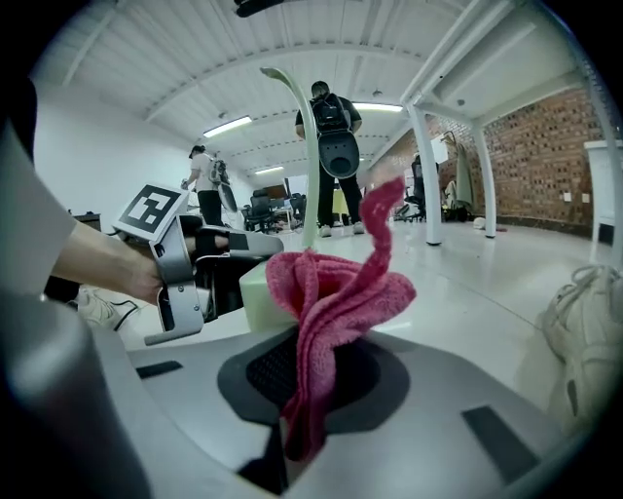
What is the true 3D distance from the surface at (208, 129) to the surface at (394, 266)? 452.0cm
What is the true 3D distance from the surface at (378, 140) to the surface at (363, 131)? 84.6cm
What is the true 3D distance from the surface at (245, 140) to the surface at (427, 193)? 478.2cm
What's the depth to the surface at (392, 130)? 343.1cm
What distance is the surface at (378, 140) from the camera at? 409.8cm
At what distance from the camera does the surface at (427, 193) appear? 54.3cm
